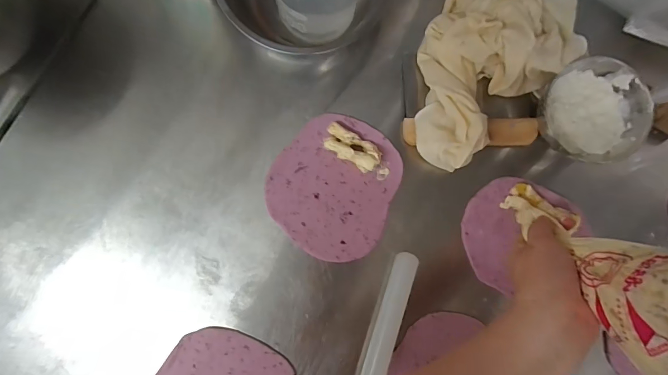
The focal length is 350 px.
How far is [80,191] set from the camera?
15.49 inches

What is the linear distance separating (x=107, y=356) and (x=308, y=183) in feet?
0.965

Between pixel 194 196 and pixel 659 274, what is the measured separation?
0.408 m

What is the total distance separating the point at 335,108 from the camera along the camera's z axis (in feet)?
1.347

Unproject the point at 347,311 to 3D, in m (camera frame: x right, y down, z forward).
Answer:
(0.015, 0.140, 0.399)

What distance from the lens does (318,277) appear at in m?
0.399

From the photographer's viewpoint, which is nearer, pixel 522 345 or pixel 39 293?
pixel 522 345

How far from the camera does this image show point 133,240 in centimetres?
39.4

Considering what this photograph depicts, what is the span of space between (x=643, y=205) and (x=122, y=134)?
0.613 m

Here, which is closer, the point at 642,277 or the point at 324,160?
the point at 642,277

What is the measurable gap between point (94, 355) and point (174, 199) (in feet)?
0.637

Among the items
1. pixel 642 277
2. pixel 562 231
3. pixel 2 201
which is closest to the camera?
pixel 642 277

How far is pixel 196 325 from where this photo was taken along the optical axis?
394mm

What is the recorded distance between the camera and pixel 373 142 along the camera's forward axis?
0.406 m

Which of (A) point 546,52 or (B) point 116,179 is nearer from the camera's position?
(A) point 546,52

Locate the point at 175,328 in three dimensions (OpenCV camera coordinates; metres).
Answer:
(-0.176, 0.157, 0.392)

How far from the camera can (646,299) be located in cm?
22.9

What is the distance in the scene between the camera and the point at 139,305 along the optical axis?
1.301ft

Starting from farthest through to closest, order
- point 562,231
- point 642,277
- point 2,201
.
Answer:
1. point 2,201
2. point 562,231
3. point 642,277

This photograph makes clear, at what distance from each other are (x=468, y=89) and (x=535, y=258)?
0.618 feet

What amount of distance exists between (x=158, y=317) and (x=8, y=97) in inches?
11.51

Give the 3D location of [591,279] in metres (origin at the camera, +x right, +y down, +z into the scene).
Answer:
(0.203, 0.072, 0.278)

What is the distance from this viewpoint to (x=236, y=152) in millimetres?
406
